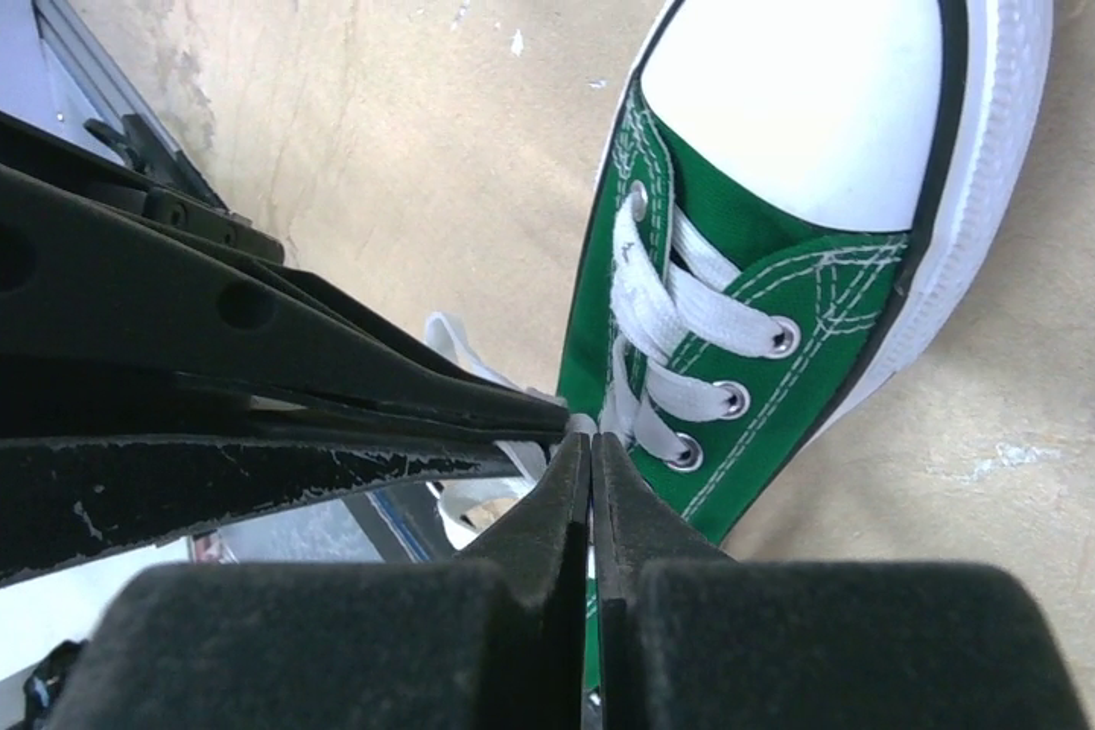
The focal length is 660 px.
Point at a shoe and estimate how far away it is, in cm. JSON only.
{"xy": [825, 128], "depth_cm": 11.6}
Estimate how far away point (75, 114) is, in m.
0.592
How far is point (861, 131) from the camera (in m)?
0.113
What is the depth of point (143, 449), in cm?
9.6
